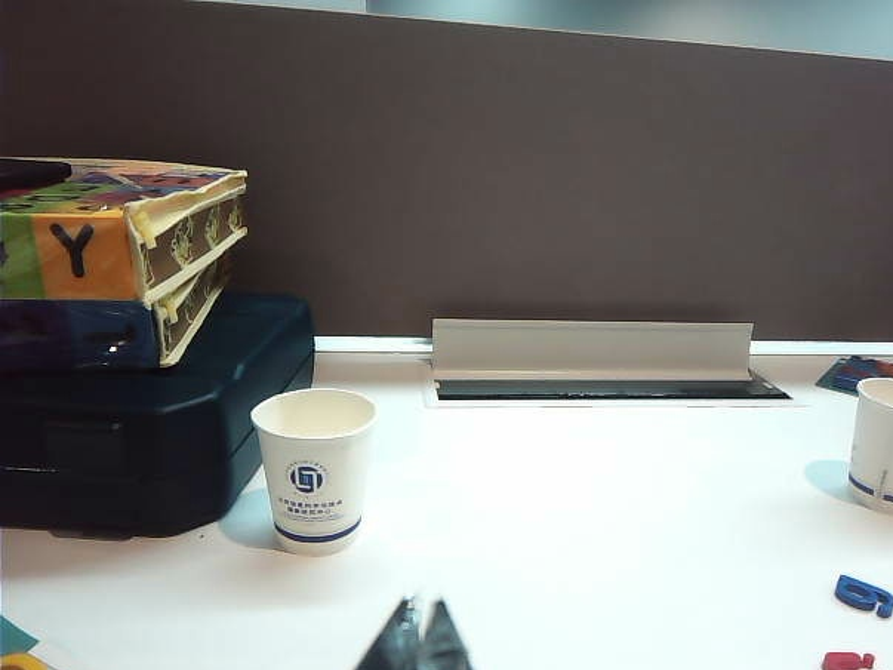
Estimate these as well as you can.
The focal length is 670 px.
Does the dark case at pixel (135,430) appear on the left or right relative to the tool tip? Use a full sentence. Relative to the end effector, the dark case at pixel (135,430) falls on the left.
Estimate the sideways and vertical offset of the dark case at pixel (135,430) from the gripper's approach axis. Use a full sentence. Aligning the claw with the dark case at pixel (135,430) in the gripper's frame takes 200 mm left and 151 mm down.
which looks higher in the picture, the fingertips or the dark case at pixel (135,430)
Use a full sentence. In the picture, the dark case at pixel (135,430) appears higher than the fingertips.
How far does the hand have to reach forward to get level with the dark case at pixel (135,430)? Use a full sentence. In the pointing direction, the distance still to close between the jaws and the dark case at pixel (135,430) is 261 mm.
